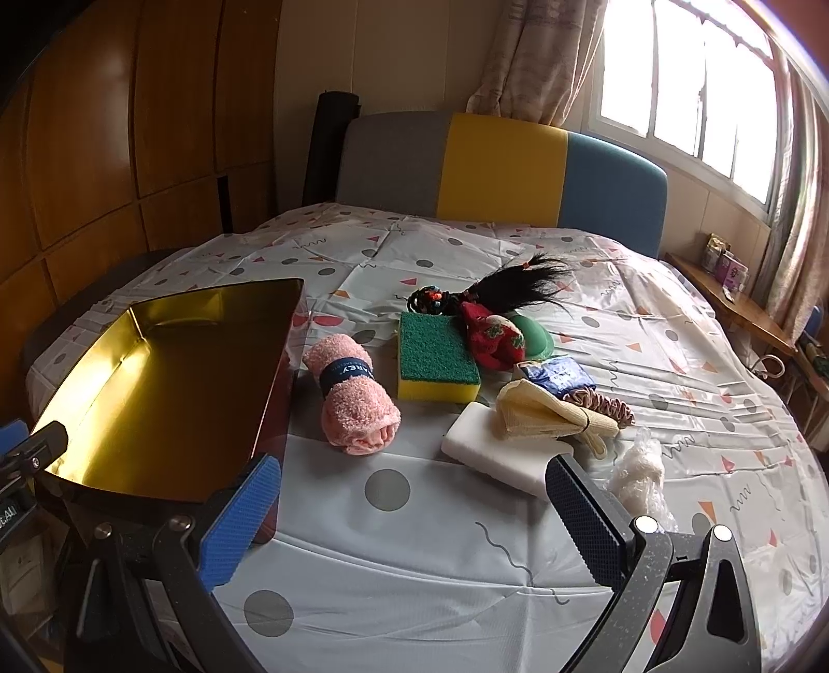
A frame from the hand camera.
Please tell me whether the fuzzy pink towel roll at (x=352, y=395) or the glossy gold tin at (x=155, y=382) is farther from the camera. glossy gold tin
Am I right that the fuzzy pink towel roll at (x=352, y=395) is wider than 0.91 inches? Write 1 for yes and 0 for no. 1
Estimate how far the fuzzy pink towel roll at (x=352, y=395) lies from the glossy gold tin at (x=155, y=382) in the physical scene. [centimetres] 24.2
